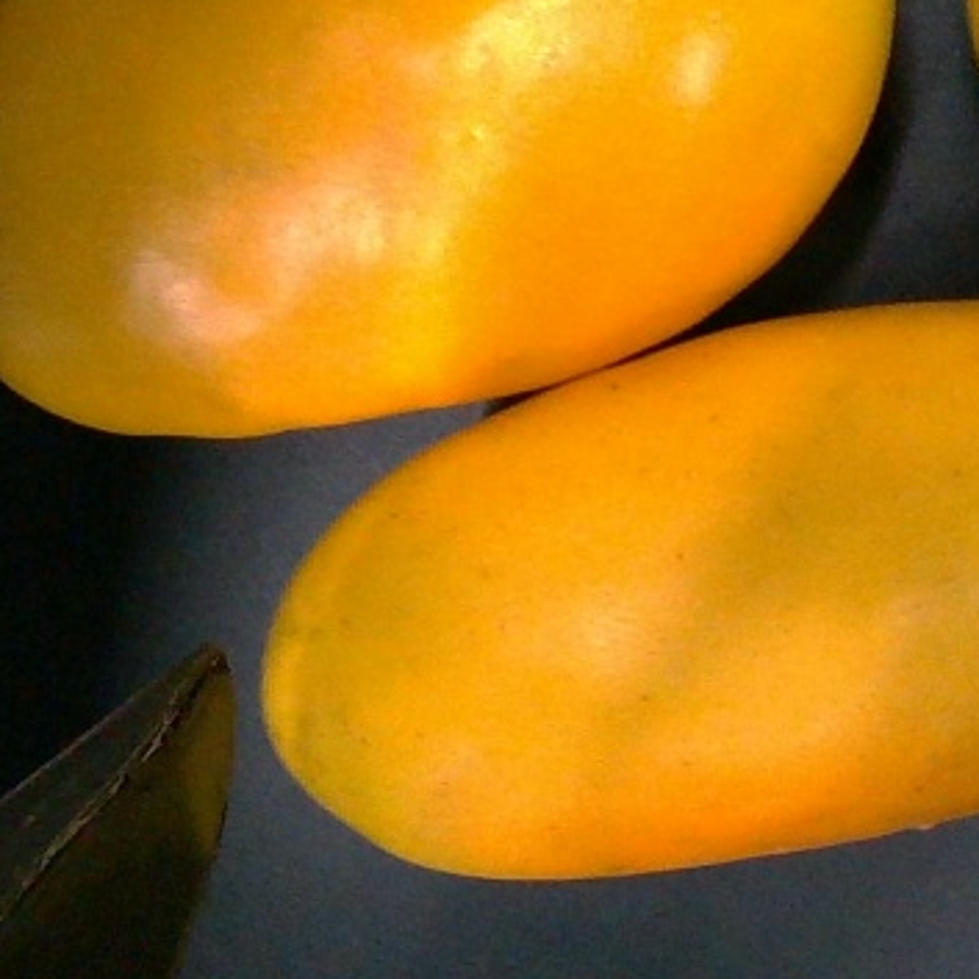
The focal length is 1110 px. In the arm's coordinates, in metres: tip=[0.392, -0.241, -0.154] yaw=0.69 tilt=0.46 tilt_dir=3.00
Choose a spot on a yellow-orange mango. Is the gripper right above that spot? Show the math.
Yellow-orange mango: at (789, 586)
Going straight down, the gripper lands at: (681, 696)
Gap right in the picture ≈ 0.009 m
Gap up in the picture ≈ 0.011 m
Picture right, in the arm's axes = (cos(yaw), sin(yaw)) = (cos(0.69), sin(0.69)) = (0.771, 0.637)
Picture up, in the arm's axes = (-sin(yaw), cos(yaw)) = (-0.637, 0.771)
Move = gap right · picture right + gap up · picture up = 0.009 · (0.771, 0.637) + 0.011 · (-0.637, 0.771) = (0.000, 0.014) m
New position = tip + move = (0.392, -0.241) + (0.000, 0.014) = (0.392, -0.227) m
Distance to move = √(0.000² + 0.014²) = 0.014 m
Lined up (within 0.02 m)? 0.014 < 0.02, so yes
